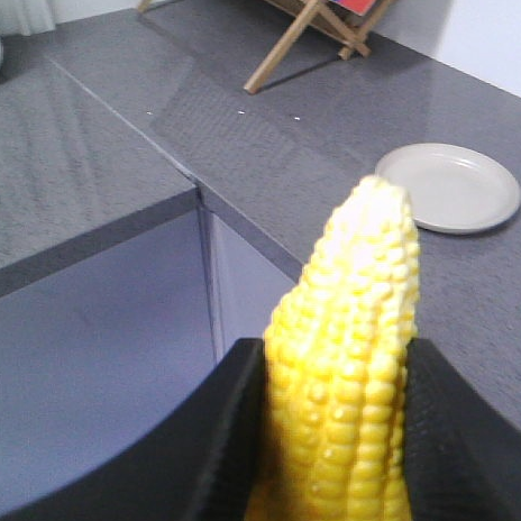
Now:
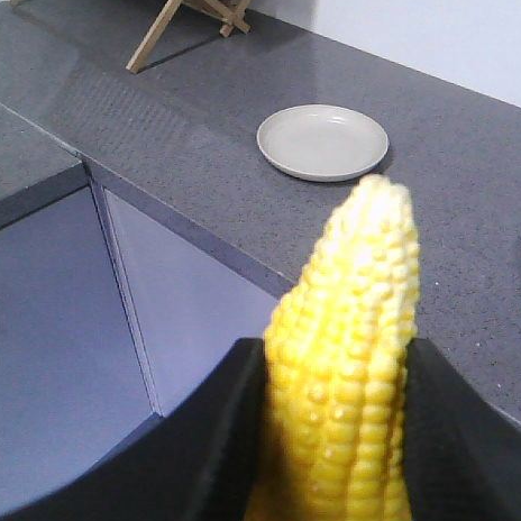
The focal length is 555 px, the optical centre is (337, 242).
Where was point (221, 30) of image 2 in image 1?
[340, 53]
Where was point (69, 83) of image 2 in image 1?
[188, 100]
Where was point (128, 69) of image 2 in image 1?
[246, 89]
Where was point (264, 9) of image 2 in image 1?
[386, 32]
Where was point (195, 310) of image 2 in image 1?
hidden
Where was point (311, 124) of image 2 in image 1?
[431, 163]
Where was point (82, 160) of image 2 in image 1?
[196, 184]
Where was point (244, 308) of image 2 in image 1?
hidden
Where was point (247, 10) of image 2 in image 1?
[369, 33]
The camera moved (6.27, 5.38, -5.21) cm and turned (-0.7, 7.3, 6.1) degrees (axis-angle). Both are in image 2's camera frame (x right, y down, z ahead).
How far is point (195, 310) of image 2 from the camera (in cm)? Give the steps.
In image 1: hidden, so can't triangulate
Depth ≈ 82.0 cm
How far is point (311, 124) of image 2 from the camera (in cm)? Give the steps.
In image 1: (431, 163)
Lens distortion: small
Without the rotation = (431, 163) rotated by (0.7, -7.3, -6.1) degrees = (351, 151)
Parallax in x = 351 − 311 = 40 px
Pixels from centre = 351 − 337 = 14 px
Depth = (focal length × move right − pixels from centre × move ahead) / parallax = (555 × 6.27 − 14 × (-5.21)) / 40 = (3479.85 − (-72.94)) / 40 = 3552.79 / 40 = 88.8 cm
